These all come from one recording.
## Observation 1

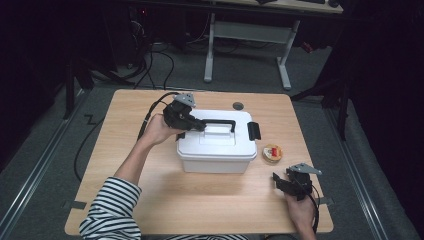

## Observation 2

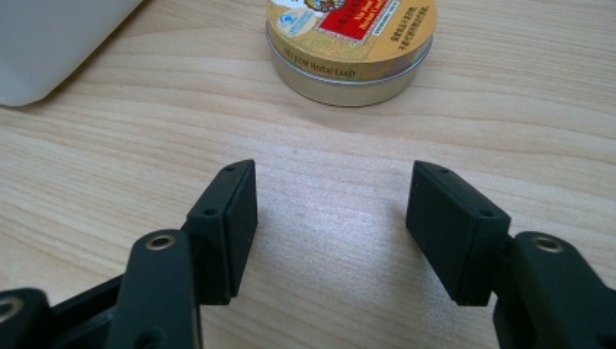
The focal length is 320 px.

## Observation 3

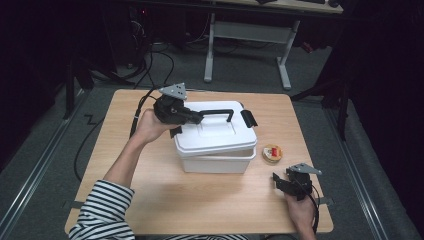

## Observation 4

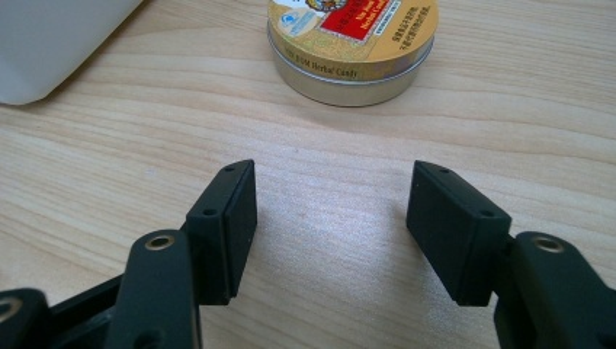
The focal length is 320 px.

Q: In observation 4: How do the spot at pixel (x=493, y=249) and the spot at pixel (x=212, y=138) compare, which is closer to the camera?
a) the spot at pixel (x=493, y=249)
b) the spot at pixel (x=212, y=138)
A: a
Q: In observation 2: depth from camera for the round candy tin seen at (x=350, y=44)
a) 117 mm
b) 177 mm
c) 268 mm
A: a
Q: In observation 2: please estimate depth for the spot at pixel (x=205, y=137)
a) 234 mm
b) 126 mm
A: b
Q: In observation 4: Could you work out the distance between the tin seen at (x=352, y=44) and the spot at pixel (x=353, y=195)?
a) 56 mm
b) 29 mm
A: a
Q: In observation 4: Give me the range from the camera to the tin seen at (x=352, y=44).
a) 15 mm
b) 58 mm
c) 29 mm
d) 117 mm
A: d
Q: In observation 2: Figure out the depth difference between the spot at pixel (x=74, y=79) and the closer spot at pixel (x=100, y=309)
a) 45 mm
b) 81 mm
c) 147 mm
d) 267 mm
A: b
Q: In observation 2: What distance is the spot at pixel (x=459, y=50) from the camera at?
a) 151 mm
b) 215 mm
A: a
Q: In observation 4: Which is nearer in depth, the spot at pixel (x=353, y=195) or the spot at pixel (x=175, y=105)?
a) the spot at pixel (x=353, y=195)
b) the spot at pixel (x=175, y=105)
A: a
